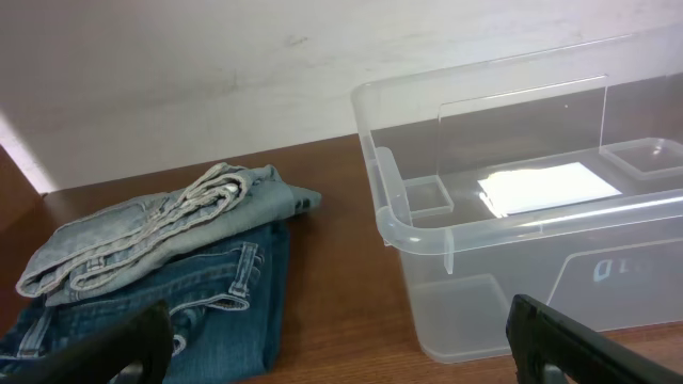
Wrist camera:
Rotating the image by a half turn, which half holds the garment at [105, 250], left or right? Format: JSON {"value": "right"}
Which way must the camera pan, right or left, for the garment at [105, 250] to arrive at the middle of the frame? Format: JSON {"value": "left"}
